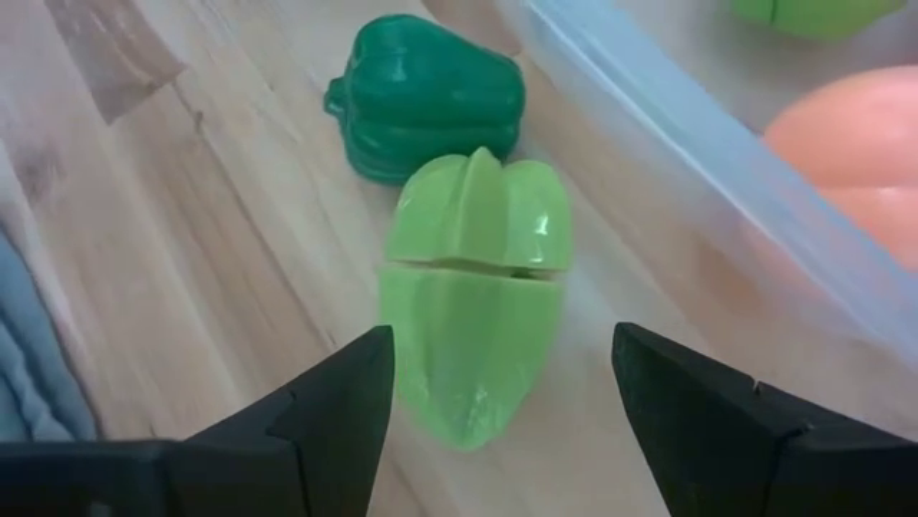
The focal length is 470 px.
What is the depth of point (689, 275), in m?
0.14
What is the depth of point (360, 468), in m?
0.08
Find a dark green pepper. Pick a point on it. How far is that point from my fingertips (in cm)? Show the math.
Where the fingertips would meet: pixel (506, 339), depth: about 10.9 cm
Dark green pepper: pixel (425, 101), depth: about 12.1 cm
Ahead = object depth - fingertip depth = 12.1 - 10.9 = 1.2 cm
Right of the fingertips: about -2.0 cm
Down from the fingertips: about -6.0 cm
Distance = sqrt(ahead^2 + right^2 + down^2) = sqrt(1.2^2 + (-2.0)^2 + (-6.0)^2) = 6.4 cm
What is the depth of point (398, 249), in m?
0.12
